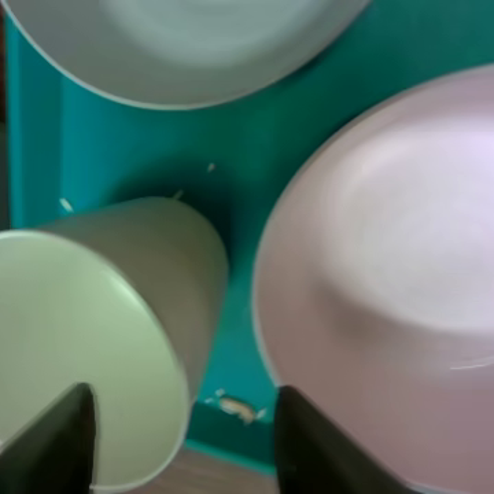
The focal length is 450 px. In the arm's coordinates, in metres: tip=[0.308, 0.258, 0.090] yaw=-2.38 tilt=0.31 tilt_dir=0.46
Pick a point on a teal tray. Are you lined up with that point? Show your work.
Teal tray: pixel (102, 151)
Going straight down, the gripper lands at: (196, 377)
Offset right in the picture: about -0.065 m
Offset up in the picture: about 0.039 m
Picture right, in the arm's axes = (cos(yaw), sin(yaw)) = (cos(-2.38), sin(-2.38)) = (-0.724, -0.690)
Picture up, in the arm's axes = (-sin(yaw), cos(yaw)) = (0.690, -0.724)
Move = offset right * picture right + offset up * picture up = -0.065 * (-0.724, -0.690) + 0.039 * (0.690, -0.724) = (0.074, 0.017) m
New position = tip + move = (0.308, 0.258) + (0.074, 0.017) = (0.382, 0.275) m
Length of the move = sqrt(0.074^2 + 0.017^2) = 0.076 m
Lined up (within 0.02 m)? 0.076 >= 0.02, so no
